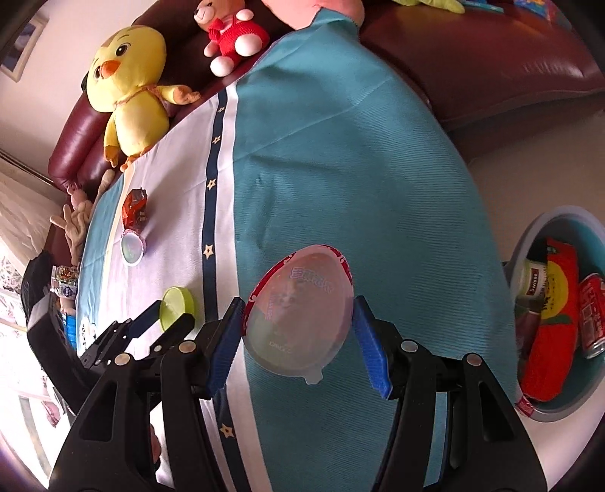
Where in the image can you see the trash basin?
[556,413]

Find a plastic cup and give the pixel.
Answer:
[299, 310]

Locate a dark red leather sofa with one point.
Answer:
(492, 61)

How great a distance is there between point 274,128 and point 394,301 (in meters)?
0.22

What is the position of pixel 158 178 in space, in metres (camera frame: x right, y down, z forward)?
(-0.259, -0.122, 0.358)

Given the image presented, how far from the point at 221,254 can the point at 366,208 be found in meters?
0.14

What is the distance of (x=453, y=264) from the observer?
0.12 m

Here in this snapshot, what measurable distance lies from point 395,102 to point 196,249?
0.25m

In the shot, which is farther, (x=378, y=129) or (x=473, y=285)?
(x=378, y=129)

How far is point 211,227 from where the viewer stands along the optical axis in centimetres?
23.6

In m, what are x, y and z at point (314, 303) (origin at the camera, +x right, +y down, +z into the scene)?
(0.007, 0.029, 0.112)

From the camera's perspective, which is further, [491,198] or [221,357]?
[491,198]

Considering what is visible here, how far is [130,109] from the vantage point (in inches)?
18.59

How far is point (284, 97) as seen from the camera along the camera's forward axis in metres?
0.26

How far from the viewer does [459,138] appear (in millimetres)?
383

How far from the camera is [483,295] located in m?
0.10

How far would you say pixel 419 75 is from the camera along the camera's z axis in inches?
11.42

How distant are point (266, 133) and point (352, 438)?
30.7 centimetres

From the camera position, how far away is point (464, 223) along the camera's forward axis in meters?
0.12

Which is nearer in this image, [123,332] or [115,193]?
[123,332]
